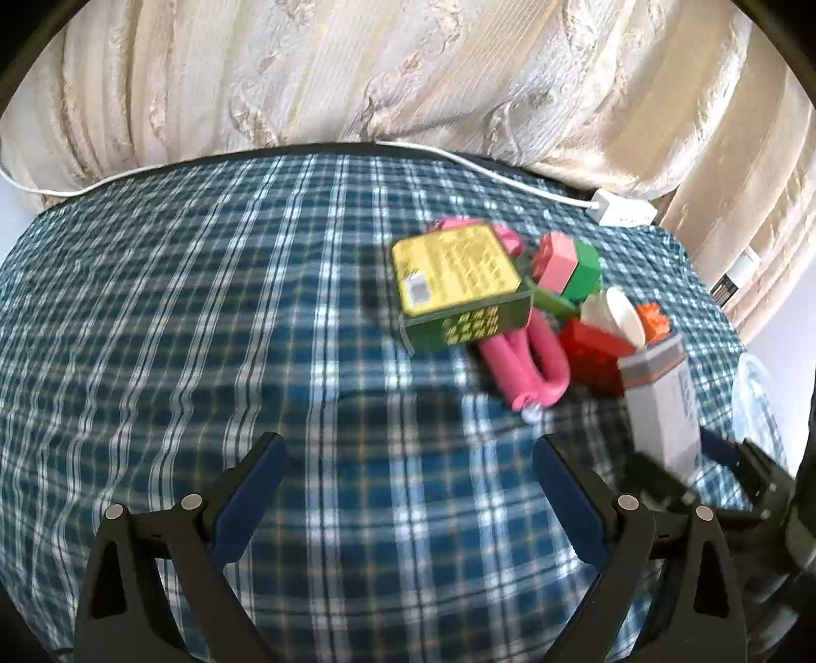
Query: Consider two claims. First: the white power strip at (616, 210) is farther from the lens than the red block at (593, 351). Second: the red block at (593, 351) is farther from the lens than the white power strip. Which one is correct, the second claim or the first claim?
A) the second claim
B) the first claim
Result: B) the first claim
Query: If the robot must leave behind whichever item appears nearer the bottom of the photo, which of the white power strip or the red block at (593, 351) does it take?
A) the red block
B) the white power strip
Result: B) the white power strip
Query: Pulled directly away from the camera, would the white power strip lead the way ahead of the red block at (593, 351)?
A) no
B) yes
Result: B) yes
